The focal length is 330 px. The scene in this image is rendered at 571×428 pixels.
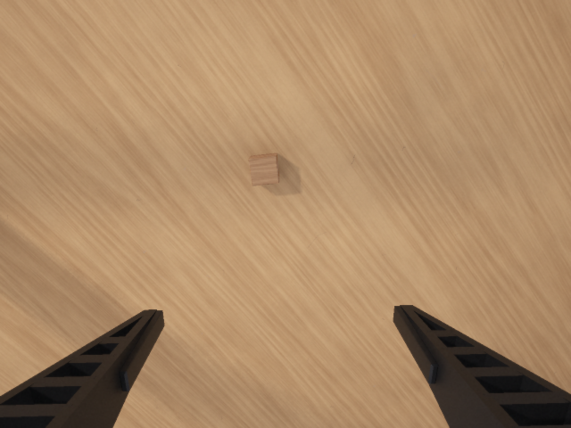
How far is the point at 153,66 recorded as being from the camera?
1.033ft

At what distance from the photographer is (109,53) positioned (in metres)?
0.312

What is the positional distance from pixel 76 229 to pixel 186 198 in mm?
127

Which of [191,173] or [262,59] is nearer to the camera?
[262,59]

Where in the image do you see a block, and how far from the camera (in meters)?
(264,169), 0.316 meters

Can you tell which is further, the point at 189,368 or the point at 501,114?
the point at 189,368

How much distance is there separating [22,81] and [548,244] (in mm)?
565

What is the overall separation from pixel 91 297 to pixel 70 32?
0.277 m

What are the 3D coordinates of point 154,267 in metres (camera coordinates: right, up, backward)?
(-0.147, -0.061, -0.375)

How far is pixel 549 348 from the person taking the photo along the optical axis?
403mm

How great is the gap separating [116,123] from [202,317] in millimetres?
232

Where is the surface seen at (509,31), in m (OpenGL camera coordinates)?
(0.206, 0.167, -0.305)

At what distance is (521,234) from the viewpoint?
36.1 centimetres

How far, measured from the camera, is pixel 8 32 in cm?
30.7

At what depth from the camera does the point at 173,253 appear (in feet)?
1.213

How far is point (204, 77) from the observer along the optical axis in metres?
0.317

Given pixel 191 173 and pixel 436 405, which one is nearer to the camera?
pixel 191 173

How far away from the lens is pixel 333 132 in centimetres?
33.2
